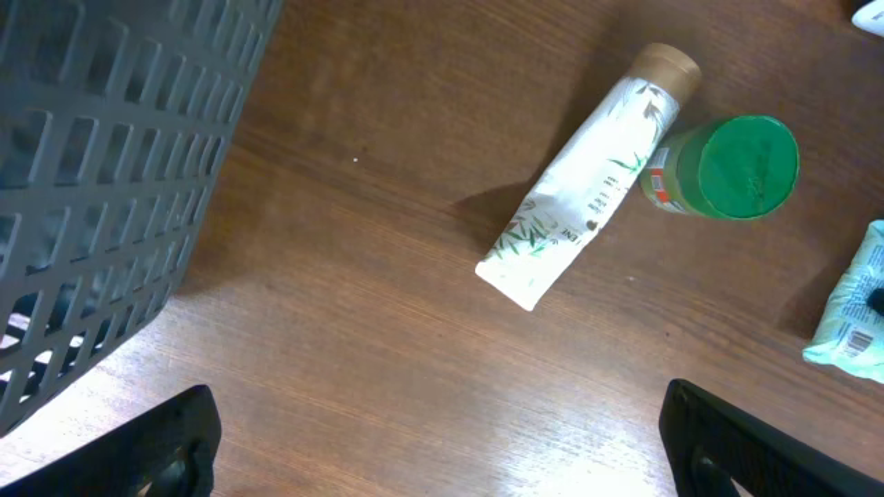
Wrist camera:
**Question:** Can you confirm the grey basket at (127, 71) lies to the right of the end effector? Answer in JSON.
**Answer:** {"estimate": false}

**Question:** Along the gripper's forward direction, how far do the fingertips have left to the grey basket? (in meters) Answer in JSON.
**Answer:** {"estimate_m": 0.119}

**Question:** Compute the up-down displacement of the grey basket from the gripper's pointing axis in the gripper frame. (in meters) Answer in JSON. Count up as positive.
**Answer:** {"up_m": 0.058}

